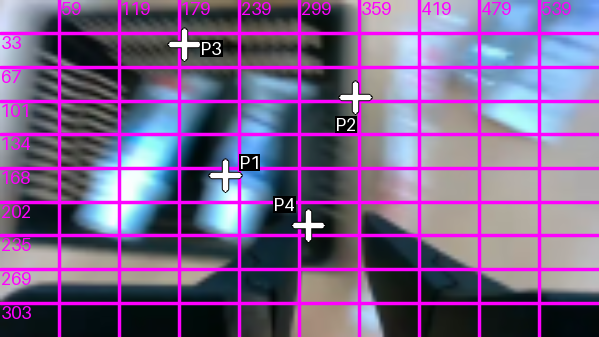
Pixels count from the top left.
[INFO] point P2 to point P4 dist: 79 mm
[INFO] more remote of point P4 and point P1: point P4
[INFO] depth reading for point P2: 181 mm
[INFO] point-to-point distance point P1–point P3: 75 mm
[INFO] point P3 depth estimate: 161 mm
